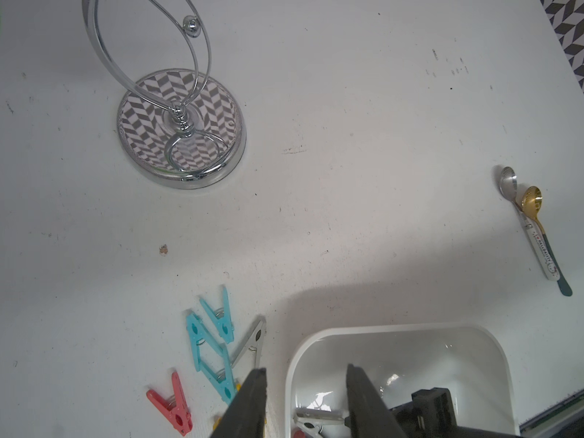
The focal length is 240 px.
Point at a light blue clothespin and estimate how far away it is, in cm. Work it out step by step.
Pixel: (223, 382)
Edges: (194, 362), (228, 355)
Size in the image = sqrt((228 - 194)^2 + (362 - 355)^2) = 35 px
Actual size ≈ 3.7 cm
Depth = focal length * actual size / size in the image = 240 * 3.7 / 35 = 25.4 cm
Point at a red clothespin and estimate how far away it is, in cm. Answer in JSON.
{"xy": [175, 411], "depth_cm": 25.3}
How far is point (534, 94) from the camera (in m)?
0.475
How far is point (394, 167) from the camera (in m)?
0.380
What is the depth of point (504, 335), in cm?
35.1
